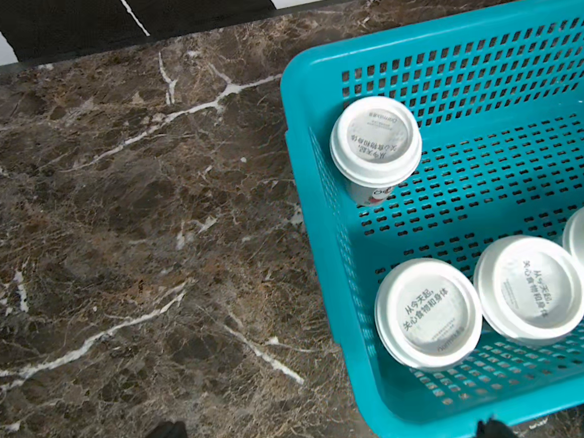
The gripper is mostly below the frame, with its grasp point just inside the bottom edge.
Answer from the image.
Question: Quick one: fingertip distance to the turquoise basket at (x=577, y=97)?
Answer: 41.6 centimeters

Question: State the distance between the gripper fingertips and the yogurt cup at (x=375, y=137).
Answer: 22.0 centimeters

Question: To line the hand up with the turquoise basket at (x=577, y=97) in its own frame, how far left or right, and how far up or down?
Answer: right by 25.9 centimeters, up by 5.5 centimeters

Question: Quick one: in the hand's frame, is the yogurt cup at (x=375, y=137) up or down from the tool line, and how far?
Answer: up by 3.6 centimeters

